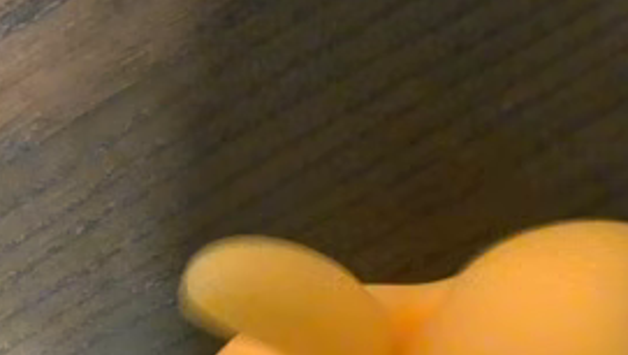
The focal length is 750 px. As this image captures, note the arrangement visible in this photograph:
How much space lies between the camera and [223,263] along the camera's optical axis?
117 millimetres

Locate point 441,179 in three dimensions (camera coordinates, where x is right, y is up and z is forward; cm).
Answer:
(1.9, -0.1, 11.4)

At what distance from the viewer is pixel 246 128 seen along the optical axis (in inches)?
4.68

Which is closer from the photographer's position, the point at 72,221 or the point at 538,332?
the point at 538,332

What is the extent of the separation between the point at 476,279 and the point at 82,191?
2.53 inches

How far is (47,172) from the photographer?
12.4cm

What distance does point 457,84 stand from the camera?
114mm

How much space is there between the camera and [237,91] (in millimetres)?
119

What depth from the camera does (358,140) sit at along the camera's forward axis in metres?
0.116

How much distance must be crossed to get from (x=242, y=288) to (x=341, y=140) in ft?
0.089

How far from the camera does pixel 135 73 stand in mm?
122

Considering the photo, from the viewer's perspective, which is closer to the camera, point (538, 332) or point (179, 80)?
point (538, 332)

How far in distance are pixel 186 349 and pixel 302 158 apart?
0.119ft

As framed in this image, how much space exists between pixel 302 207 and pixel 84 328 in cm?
4.2

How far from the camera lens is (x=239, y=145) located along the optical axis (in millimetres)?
119

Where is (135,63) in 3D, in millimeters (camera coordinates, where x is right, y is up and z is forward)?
(-28, 18, 122)

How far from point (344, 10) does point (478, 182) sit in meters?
0.033

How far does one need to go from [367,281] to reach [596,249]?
34mm

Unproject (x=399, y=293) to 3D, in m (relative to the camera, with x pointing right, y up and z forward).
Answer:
(0.013, -0.018, 0.112)

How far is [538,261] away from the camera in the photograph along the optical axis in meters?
0.104
